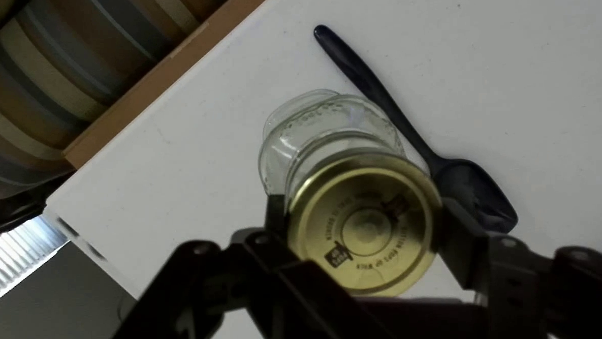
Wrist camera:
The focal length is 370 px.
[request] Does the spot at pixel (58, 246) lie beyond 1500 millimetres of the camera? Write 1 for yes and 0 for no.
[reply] 0
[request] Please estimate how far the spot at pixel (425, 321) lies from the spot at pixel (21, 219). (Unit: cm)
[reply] 75.0
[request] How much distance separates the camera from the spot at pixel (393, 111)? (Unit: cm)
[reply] 32.8
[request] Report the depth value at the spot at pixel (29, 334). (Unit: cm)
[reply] 70.9
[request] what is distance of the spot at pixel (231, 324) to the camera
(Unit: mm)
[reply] 399
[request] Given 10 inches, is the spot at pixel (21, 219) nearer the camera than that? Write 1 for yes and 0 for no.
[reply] 0
